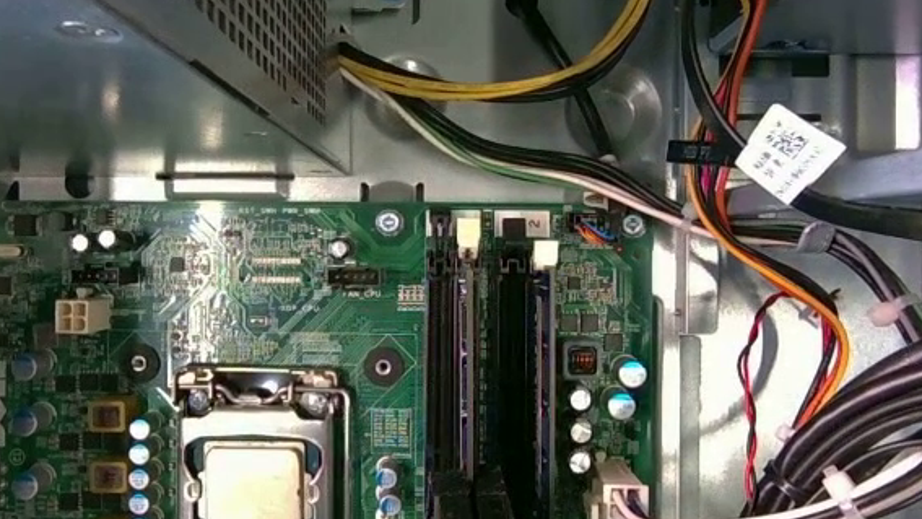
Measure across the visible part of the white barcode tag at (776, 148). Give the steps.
True size ≈ 1.3 cm
Edges: (752, 132), (818, 176)
Size in the image = √((818 − 752)² + (176 − 132)²) = 79 px
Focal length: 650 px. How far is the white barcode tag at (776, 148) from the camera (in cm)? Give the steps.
Depth = focal length × true size ÷ size in the image = 650 × 1.3 ÷ 79 = 10.7 cm
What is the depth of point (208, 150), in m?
0.154
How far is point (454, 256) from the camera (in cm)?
18.8
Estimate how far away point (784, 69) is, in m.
0.195
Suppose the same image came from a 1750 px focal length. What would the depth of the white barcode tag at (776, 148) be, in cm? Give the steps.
Depth = focal length × true size ÷ size in the image = 1750 × 1.3 ÷ 79 = 28.8 cm
